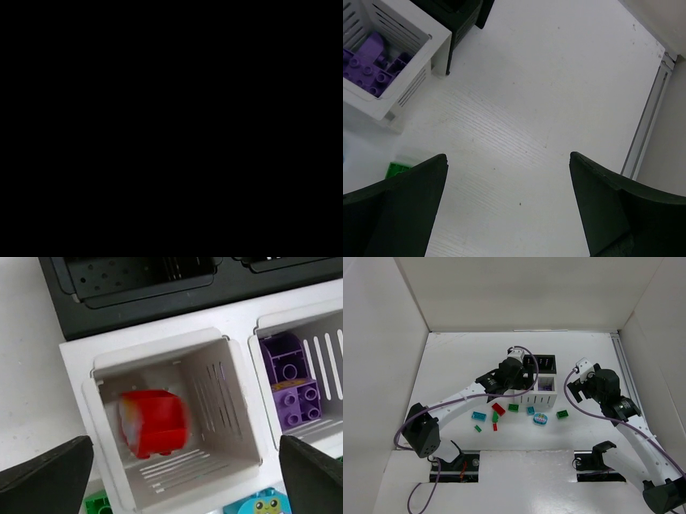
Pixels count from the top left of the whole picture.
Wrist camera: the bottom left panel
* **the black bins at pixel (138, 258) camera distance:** 270 millimeters.
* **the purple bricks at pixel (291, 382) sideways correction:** Right 80 millimeters.
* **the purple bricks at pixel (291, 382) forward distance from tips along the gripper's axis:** 87 millimeters.
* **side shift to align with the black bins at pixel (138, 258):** Left 43 millimeters.
